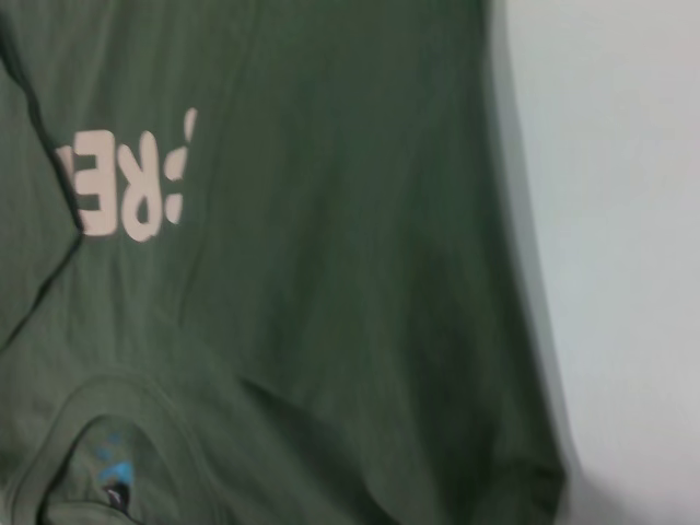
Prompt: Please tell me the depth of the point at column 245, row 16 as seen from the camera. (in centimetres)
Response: In this image, the depth of the point at column 245, row 16 is roughly 26.7 centimetres.

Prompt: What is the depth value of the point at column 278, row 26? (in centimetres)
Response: Measured from the camera, the point at column 278, row 26 is 25.5 centimetres away.

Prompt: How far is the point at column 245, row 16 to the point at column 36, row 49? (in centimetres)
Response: The point at column 245, row 16 and the point at column 36, row 49 are 18.4 centimetres apart.

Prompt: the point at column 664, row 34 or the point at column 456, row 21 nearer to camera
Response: From the camera's viewpoint, the closer of the point at column 664, row 34 and the point at column 456, row 21 is the point at column 664, row 34.

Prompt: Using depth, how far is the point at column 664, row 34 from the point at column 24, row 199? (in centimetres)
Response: A string stretched from the point at column 664, row 34 to the point at column 24, row 199 would measure 35.3 centimetres.

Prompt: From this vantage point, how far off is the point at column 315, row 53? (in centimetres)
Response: The point at column 315, row 53 has a depth from the camera of 24.7 centimetres.

